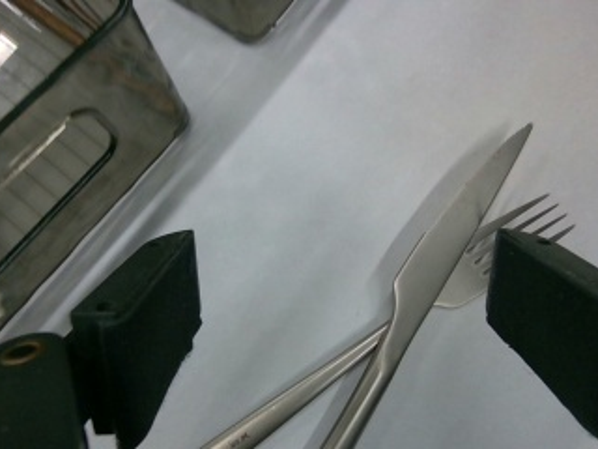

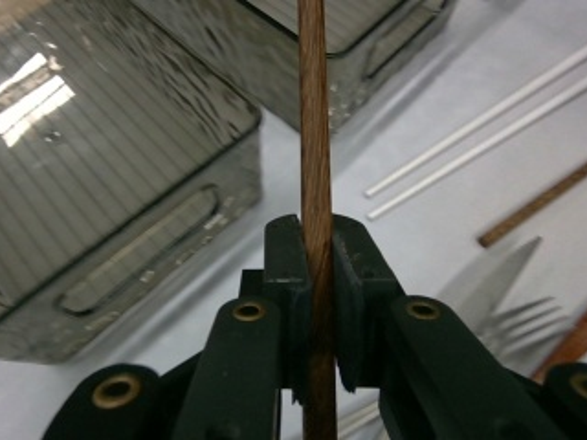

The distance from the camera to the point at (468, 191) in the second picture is 0.247 meters.
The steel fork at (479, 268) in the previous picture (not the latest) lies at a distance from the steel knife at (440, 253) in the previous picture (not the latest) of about 0.021 meters.
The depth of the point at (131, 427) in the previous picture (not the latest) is 0.071 meters.
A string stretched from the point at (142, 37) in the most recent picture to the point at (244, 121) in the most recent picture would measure 0.090 meters.
